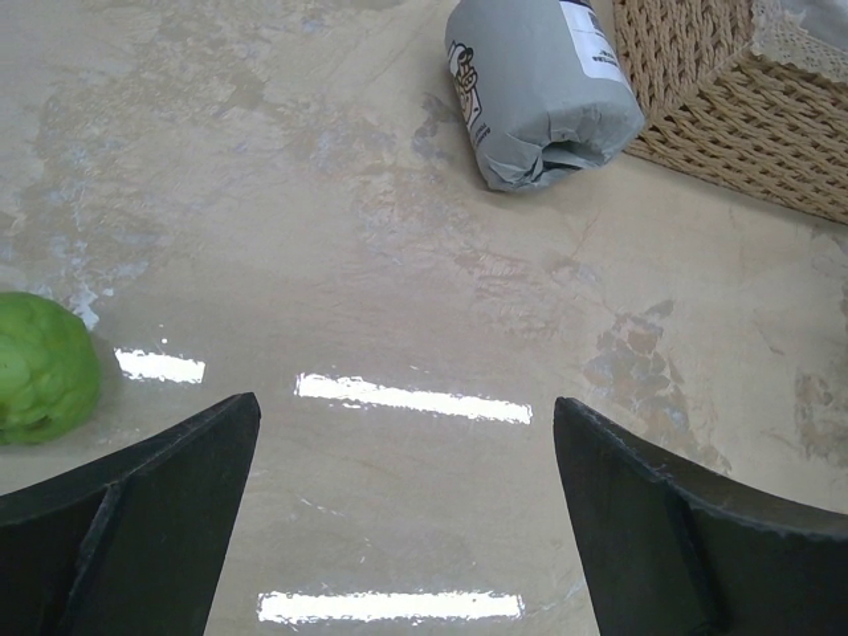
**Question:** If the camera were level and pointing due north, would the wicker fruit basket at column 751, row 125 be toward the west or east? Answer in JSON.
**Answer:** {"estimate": "east"}

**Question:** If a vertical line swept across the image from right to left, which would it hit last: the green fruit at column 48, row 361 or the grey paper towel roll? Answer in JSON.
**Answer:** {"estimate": "the green fruit"}

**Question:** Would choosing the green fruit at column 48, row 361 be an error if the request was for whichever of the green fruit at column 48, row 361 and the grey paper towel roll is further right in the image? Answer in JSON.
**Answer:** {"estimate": "yes"}

